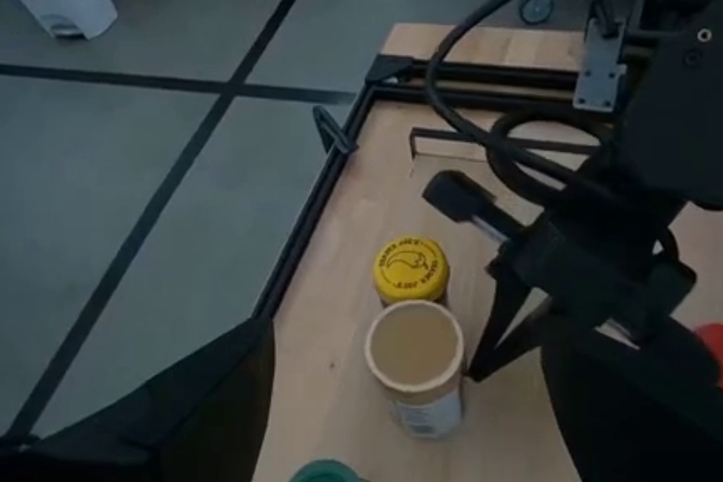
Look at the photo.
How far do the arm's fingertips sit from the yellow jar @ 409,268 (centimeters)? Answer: Measured from the fingertips, the yellow jar @ 409,268 is 23.8 cm away.
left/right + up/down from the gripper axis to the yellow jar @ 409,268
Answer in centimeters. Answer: Aligning the claw with the yellow jar @ 409,268 in the tool frame takes 1.9 cm to the right and 7.3 cm down.
